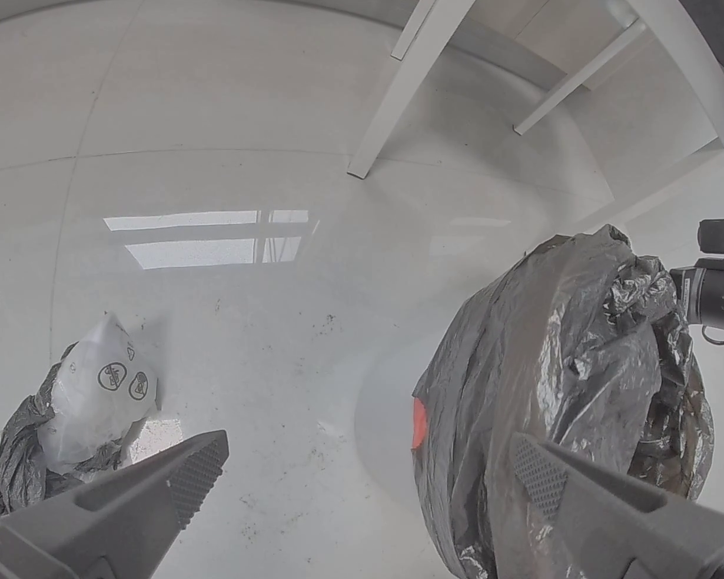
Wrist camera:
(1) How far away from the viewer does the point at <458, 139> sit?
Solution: The depth is 53.2 cm.
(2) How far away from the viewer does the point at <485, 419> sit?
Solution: The depth is 10.4 cm.
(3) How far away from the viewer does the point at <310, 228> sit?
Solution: The depth is 36.4 cm.
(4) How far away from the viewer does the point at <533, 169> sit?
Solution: The depth is 60.9 cm.
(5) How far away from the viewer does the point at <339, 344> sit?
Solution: The depth is 33.4 cm.
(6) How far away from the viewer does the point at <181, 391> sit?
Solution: The depth is 26.1 cm.
